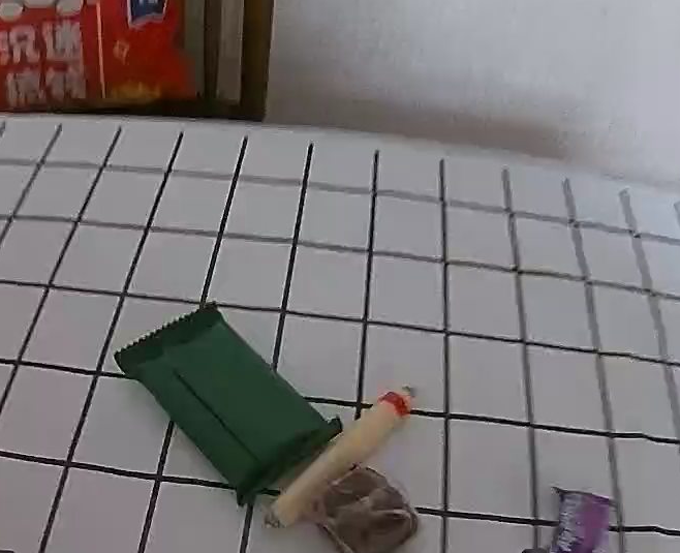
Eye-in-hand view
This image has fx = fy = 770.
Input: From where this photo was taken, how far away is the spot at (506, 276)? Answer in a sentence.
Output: The depth is 0.388 m.
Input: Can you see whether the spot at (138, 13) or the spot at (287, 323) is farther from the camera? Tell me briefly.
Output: the spot at (138, 13)
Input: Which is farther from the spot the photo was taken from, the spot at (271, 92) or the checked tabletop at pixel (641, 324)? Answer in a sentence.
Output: The farther one is the spot at (271, 92).
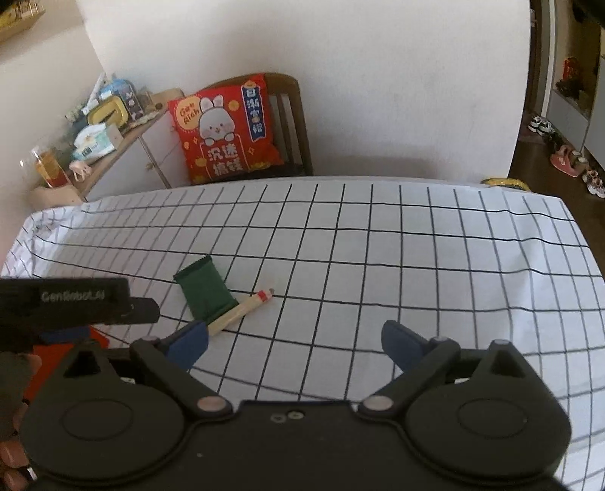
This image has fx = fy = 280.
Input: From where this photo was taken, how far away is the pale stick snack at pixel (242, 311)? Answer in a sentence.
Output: The depth is 0.273 m.
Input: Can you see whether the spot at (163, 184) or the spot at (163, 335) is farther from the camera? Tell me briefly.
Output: the spot at (163, 184)
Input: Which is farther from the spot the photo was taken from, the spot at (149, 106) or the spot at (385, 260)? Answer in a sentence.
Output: The farther one is the spot at (149, 106).
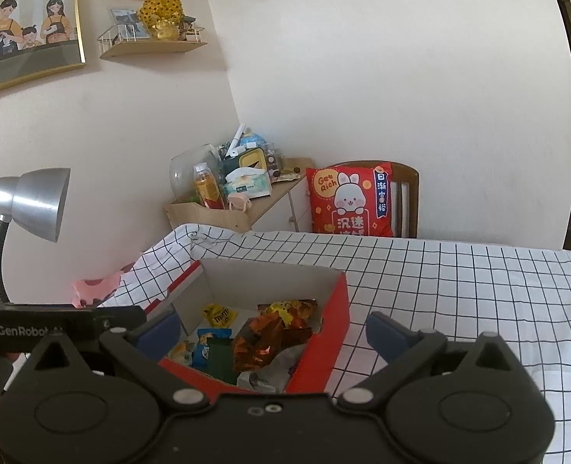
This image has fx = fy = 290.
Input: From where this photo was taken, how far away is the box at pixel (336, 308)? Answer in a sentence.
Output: The depth is 0.369 m.
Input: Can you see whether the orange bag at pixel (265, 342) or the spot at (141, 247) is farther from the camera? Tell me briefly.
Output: the spot at (141, 247)
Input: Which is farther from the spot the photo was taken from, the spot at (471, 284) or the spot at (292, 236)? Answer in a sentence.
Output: The farther one is the spot at (292, 236).
